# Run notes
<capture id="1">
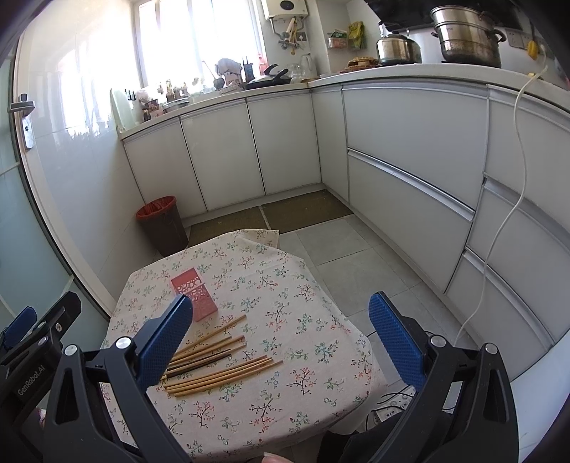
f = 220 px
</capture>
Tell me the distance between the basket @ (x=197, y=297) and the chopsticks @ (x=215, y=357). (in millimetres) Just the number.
143

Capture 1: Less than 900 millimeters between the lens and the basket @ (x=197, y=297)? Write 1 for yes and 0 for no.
1

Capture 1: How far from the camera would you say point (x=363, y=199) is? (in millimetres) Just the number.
1026

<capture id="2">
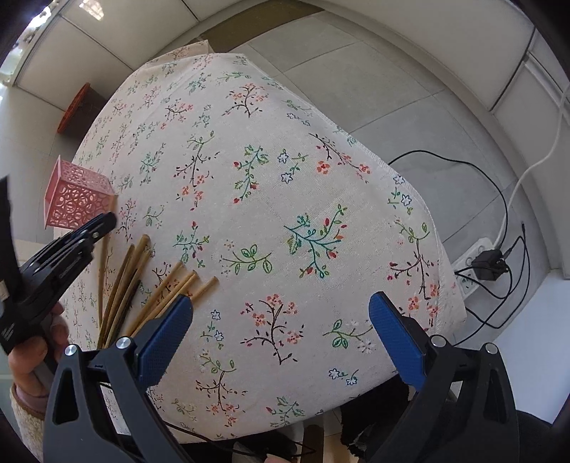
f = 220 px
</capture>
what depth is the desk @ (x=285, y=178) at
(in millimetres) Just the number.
170

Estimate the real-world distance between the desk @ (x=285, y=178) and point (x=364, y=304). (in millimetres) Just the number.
112

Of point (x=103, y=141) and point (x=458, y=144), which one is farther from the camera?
point (x=458, y=144)

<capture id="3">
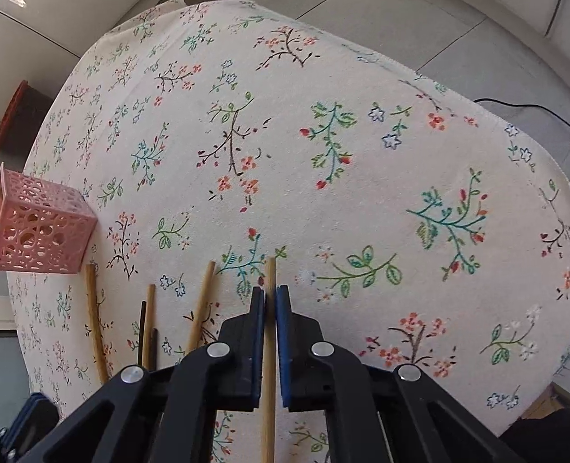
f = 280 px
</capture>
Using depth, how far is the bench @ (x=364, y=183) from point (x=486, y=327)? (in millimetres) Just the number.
101

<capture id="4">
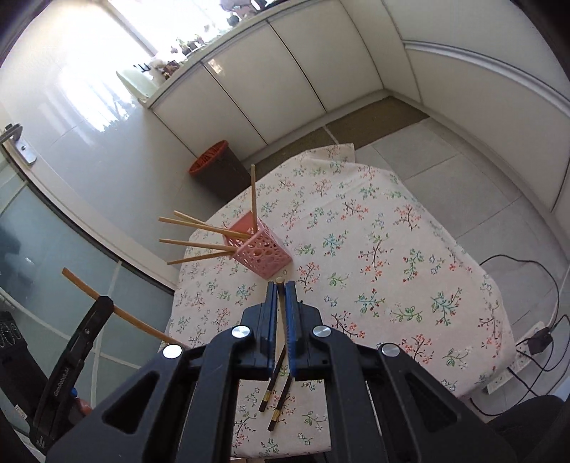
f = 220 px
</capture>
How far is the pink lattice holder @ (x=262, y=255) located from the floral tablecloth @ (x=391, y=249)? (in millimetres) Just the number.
217

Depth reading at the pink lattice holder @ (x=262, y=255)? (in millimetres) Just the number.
379

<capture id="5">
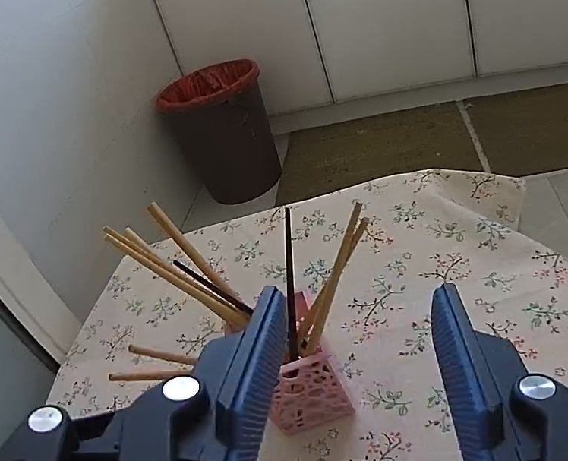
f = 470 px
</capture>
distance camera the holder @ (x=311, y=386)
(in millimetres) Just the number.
352

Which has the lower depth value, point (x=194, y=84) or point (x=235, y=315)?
point (x=235, y=315)

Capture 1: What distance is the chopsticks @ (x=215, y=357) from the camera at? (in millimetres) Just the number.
395

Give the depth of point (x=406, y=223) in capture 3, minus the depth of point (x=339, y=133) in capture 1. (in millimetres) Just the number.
-892

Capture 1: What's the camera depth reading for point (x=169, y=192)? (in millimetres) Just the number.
1266

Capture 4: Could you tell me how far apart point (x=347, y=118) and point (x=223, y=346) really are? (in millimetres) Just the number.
1330

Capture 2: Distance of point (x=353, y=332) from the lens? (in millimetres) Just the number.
139

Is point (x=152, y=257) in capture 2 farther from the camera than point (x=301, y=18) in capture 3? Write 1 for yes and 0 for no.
0

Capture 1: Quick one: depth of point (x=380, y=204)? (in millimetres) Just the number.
881

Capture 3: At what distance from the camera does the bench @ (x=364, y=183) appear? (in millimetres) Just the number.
140

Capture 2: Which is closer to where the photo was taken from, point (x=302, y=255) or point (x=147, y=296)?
point (x=302, y=255)

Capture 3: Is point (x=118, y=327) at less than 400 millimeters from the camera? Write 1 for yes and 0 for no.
1

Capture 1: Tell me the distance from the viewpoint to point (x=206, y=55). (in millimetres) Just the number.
1323

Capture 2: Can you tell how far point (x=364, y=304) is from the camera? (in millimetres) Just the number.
139

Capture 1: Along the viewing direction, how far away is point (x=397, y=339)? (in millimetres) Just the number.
79

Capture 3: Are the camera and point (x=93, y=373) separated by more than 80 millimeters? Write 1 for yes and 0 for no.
1

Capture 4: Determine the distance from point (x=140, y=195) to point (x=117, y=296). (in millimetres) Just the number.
470

